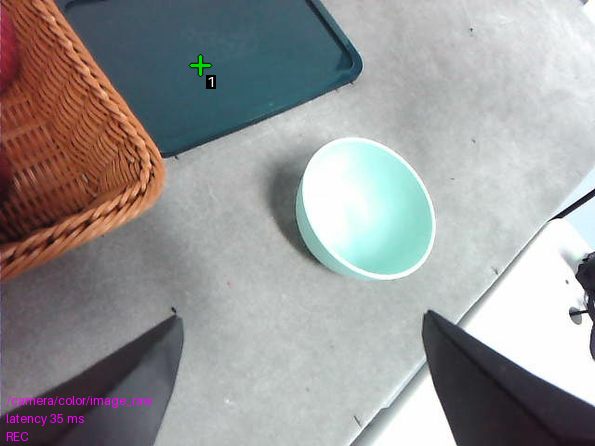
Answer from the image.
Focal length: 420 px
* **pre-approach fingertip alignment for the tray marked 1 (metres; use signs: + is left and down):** (+0.094, -0.071)
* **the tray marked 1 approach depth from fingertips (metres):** 0.298
